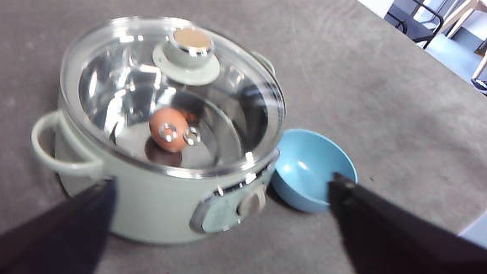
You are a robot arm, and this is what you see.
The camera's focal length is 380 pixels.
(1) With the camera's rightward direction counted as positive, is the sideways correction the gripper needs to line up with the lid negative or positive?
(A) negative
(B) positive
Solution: A
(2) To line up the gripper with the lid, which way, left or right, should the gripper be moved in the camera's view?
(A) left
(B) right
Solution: A
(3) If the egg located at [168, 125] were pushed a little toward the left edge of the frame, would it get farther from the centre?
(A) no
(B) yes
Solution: B
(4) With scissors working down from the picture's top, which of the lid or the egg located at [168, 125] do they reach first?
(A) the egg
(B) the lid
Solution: B
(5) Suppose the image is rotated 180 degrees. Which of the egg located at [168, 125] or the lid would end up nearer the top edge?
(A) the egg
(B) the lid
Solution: A
